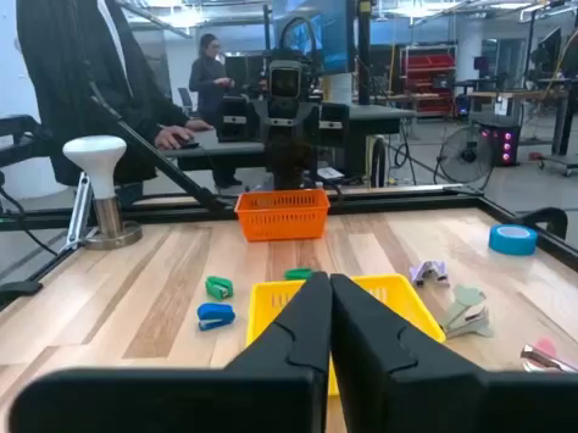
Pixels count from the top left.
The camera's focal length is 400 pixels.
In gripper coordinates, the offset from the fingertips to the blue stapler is 9.1 cm to the left, 18.3 cm down and 26.4 cm forward.
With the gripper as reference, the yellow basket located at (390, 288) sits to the right.
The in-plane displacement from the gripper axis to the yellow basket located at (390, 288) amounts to 8.7 cm to the right and 14.3 cm down.
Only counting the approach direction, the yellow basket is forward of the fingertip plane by 24.7 cm.
